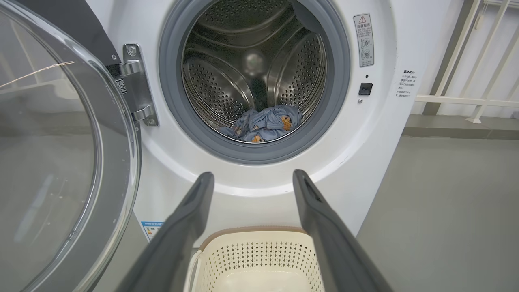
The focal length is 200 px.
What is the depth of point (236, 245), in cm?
46.9
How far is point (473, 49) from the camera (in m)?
1.074
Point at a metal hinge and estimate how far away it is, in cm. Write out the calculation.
Position in the image: (134, 85)
Opposite edges: (122, 51), (139, 120)
Size in the image = √((139 − 122)² + (120 − 51)²) = 71 px
Physical size ≈ 10.8 cm
Depth = focal length × physical size / size in the image = 200 × 10.8 / 71 = 30.4 cm
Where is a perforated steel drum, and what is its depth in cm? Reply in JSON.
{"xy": [219, 80], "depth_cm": 63.8}
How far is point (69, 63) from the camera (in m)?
0.195
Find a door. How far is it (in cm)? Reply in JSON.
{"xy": [61, 162], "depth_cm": 20.7}
